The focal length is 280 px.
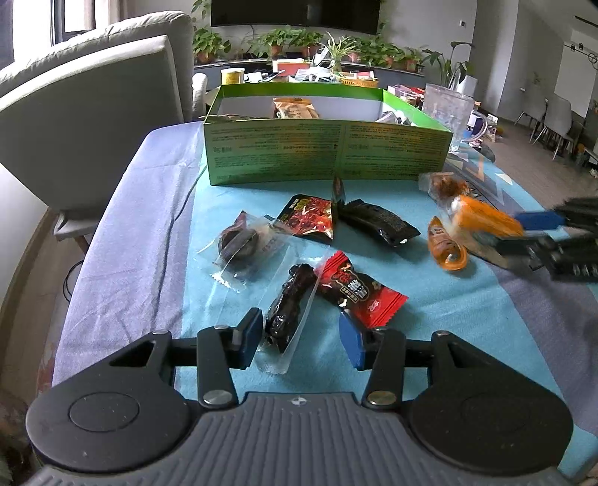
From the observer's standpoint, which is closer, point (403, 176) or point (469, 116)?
point (403, 176)

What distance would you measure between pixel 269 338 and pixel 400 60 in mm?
2990

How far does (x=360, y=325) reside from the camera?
0.111 m

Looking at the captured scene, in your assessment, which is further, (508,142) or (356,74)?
(508,142)

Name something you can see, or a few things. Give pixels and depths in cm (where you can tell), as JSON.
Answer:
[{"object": "clear-wrapped dark snack", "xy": [288, 310]}, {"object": "teal cloth", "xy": [430, 299], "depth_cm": 18.3}]

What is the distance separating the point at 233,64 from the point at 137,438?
8.253 ft

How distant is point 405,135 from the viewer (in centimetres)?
26.5

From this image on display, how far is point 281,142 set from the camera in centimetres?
25.5

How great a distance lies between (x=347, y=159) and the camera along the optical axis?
0.916ft

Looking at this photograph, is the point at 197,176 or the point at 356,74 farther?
the point at 356,74

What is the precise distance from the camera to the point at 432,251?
0.213 meters

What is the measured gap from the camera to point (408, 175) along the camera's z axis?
0.304m

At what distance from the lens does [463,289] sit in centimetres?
19.1

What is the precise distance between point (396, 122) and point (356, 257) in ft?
0.639

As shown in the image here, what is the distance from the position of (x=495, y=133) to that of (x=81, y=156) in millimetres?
3329

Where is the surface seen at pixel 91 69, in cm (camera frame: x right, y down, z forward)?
(-39.2, -34.4, 33.3)

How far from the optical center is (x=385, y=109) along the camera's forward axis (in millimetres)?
419

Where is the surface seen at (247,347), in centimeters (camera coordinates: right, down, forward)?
(-2.0, 3.7, 10.3)
